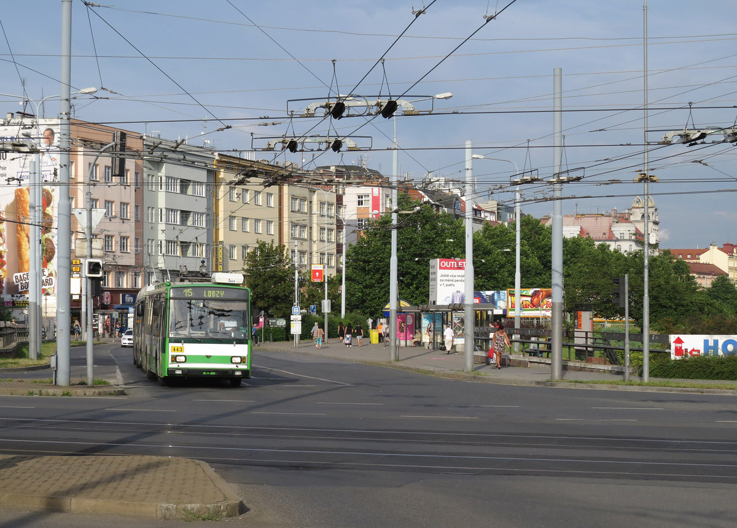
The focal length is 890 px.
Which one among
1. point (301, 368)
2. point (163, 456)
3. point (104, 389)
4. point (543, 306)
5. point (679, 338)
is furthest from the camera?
point (543, 306)

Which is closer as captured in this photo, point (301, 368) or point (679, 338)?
point (679, 338)

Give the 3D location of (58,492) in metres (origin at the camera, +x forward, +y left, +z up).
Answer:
(8.15, 2.85, -2.10)

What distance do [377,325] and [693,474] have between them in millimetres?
65833

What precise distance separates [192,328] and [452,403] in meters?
7.72

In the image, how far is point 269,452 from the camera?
11992 millimetres

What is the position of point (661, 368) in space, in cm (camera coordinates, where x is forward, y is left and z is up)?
(2817, -929, -331)

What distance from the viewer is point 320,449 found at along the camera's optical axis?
488 inches

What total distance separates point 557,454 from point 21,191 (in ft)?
243

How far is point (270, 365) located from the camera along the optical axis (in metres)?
38.4

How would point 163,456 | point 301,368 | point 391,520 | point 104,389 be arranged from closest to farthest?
point 391,520 → point 163,456 → point 104,389 → point 301,368

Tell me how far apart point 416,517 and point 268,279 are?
6183cm

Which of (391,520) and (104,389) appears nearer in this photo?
(391,520)

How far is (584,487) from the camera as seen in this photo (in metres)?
9.61

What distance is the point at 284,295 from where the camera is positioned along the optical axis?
69.5m

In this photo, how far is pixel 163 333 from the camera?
79.0 ft

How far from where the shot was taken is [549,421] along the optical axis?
16516 mm

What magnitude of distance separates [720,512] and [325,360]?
119 ft

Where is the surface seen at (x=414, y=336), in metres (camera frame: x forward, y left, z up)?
(56.09, -2.89, -4.56)

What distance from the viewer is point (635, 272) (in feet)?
244

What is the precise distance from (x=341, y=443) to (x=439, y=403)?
7903 millimetres

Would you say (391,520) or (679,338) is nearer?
(391,520)

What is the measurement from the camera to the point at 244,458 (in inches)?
451
